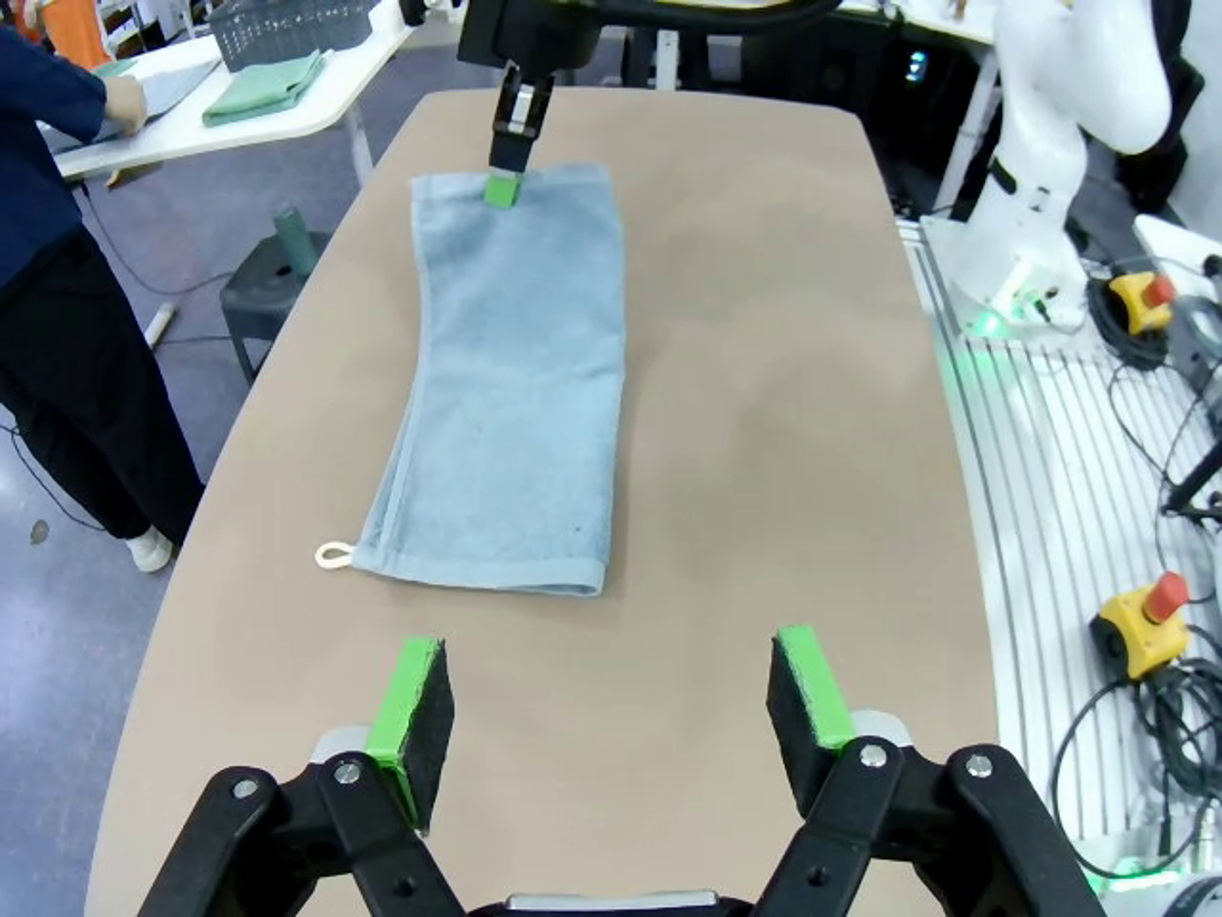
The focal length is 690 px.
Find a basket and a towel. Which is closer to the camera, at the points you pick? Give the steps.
Basket: at (289, 25), depth ≈ 94.3 cm
Towel: at (512, 365), depth ≈ 55.5 cm
Depths: 55.5 < 94.3
Closer to the camera: towel
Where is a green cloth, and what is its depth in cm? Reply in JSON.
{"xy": [264, 86], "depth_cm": 88.6}
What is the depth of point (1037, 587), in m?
0.59
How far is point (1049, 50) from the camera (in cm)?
51.4
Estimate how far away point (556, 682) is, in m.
0.42
